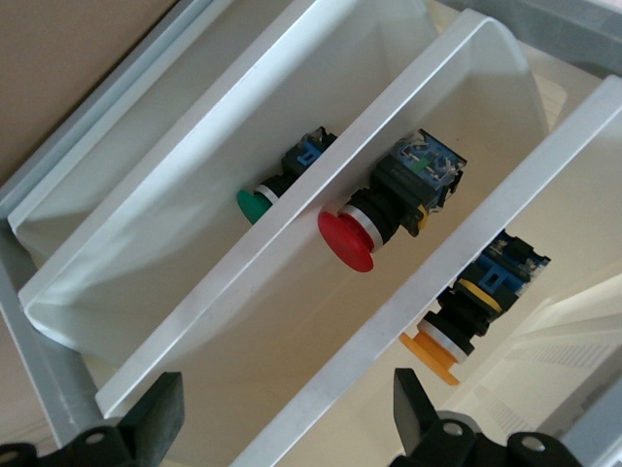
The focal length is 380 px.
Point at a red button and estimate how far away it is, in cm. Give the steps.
Pixel: (346, 239)
Endpoints: (320, 213), (372, 265)
Size in pixels = √((372 − 320)² + (265 − 213)²) = 74 px
True size ≈ 3.9 cm
Distance = focal length × true size ÷ size in pixels = 380 × 3.9 ÷ 74 = 20.0 cm
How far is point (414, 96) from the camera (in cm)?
17.4
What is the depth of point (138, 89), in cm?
22.6
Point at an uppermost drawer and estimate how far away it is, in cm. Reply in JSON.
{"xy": [466, 253], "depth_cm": 14.7}
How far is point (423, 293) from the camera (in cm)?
14.6
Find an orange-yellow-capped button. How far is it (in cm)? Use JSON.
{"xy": [428, 350], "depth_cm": 18.5}
